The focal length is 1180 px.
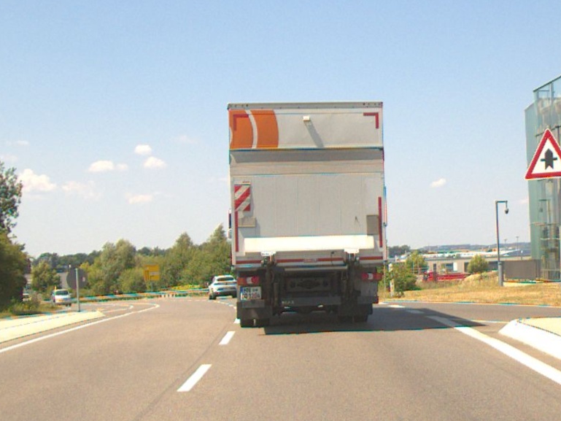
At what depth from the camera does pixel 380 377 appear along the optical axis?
41.9 ft

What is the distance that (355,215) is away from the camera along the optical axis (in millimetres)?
18906

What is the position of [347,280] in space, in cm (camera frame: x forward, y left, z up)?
(1894, -108, -107)

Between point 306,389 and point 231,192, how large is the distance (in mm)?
7190

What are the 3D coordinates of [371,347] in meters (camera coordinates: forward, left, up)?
(16.23, -1.26, -1.81)

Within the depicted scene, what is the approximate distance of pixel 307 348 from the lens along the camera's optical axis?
54.7 feet

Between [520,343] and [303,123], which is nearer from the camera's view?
[520,343]

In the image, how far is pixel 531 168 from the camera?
18.1m

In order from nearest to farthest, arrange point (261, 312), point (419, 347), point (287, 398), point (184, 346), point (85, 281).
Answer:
point (287, 398), point (419, 347), point (184, 346), point (261, 312), point (85, 281)

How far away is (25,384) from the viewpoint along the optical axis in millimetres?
13754

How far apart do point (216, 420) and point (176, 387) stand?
2.84 meters

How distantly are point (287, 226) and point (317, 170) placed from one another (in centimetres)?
100

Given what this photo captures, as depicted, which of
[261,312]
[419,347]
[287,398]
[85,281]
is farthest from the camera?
[85,281]

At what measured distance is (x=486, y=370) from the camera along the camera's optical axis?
42.5 ft

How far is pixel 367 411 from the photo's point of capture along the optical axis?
10.2 metres

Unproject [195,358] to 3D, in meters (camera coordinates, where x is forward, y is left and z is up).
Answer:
(16.06, 1.14, -1.89)

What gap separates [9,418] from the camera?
1078cm

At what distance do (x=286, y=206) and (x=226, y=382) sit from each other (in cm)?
635

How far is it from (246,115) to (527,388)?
885 centimetres

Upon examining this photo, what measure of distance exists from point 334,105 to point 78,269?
695 inches

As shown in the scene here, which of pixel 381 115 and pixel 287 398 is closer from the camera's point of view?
pixel 287 398

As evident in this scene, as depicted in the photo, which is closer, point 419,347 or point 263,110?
point 419,347

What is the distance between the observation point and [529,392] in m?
10.8
